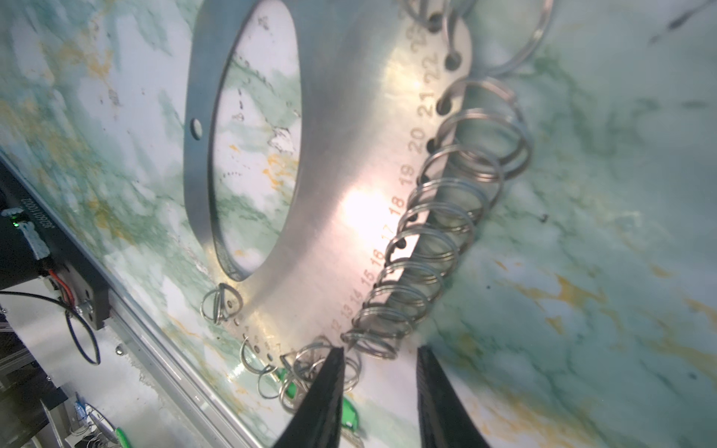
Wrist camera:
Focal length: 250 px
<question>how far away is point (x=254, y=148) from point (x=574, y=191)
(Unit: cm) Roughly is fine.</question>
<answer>11</answer>
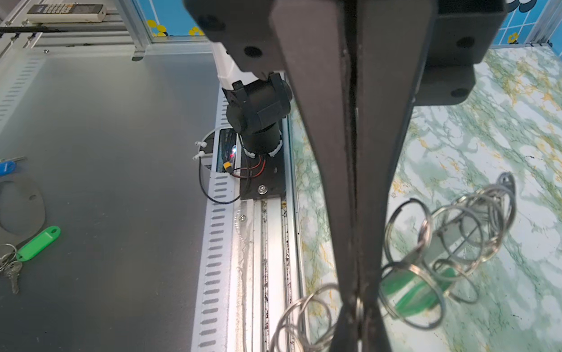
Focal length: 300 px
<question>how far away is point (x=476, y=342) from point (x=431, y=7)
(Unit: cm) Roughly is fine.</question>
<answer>43</answer>
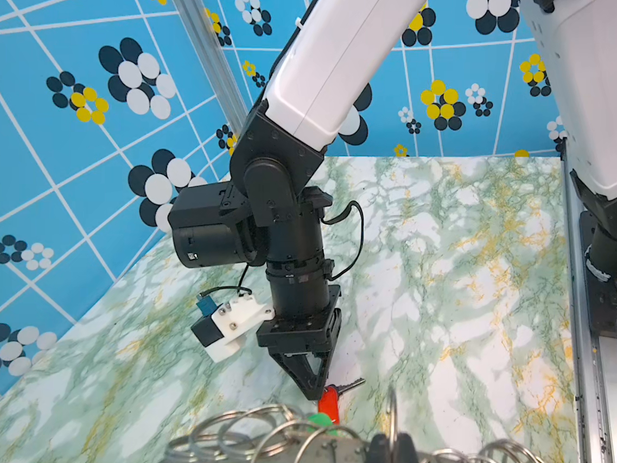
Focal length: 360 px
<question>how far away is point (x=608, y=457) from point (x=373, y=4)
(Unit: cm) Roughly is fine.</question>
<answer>39</answer>
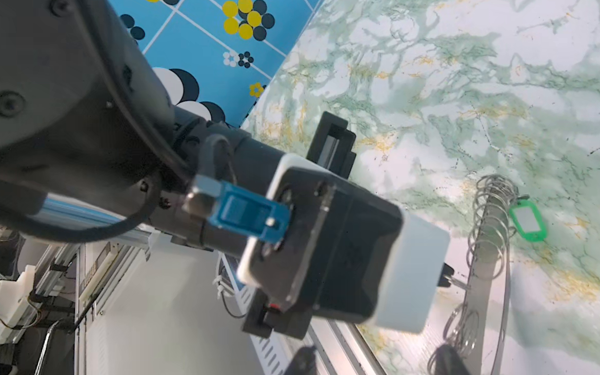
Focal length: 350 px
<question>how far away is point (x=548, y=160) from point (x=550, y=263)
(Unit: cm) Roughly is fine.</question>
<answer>9</answer>
